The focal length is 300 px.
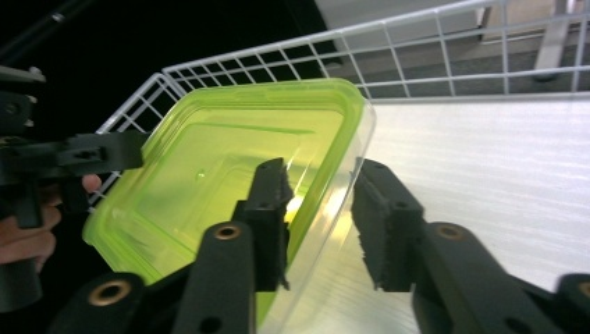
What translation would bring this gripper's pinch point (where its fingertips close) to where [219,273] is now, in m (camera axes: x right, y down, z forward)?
(-0.024, 0.013, -0.053)

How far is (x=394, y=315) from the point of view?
28.1cm

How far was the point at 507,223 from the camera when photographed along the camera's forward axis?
0.28 m

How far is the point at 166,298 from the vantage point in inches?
2.51

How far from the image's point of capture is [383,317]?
0.935 ft

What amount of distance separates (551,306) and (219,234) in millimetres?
69

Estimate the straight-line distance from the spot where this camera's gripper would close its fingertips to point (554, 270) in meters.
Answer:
0.25

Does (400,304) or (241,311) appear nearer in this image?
(241,311)

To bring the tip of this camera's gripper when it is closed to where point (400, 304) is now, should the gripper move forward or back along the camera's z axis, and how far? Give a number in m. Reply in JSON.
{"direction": "forward", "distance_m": 0.172}

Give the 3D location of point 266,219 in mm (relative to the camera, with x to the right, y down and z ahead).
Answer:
(-7, 13, 77)

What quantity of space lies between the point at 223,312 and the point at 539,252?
11.91 inches

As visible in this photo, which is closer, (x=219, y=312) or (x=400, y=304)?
(x=219, y=312)

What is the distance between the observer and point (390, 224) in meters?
0.07

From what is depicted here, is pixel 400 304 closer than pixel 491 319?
No

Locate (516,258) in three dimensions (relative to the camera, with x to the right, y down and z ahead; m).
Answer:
(0.192, 0.078, 0.258)

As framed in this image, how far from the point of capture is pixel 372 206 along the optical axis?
0.284ft

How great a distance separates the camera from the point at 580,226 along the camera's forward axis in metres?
0.25

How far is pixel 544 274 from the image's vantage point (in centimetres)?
24.2

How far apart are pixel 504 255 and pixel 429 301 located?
0.25 meters

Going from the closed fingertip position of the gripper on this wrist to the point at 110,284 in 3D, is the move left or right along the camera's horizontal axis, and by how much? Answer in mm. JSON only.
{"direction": "left", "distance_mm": 44}

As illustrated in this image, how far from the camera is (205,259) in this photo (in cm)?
6.3

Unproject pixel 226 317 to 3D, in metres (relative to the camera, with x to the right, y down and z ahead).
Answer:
(-0.011, 0.025, 0.050)

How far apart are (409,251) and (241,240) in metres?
0.04

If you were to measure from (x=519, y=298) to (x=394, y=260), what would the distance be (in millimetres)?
29
